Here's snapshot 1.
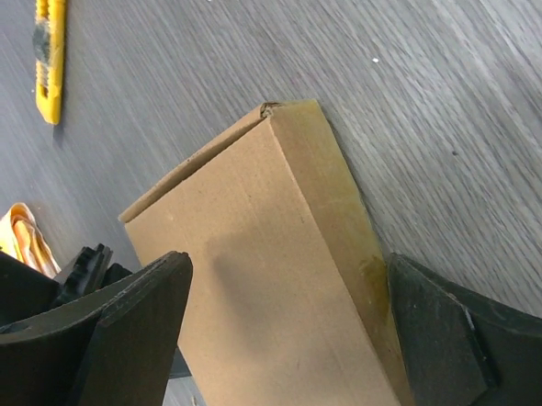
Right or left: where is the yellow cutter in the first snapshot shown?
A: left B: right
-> A
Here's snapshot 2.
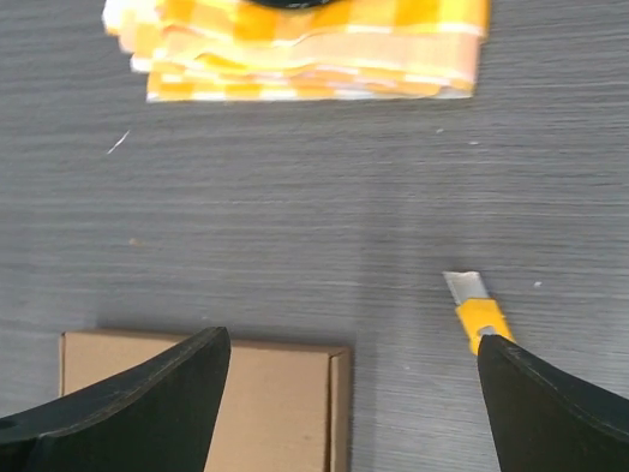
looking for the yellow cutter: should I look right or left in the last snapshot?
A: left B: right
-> B
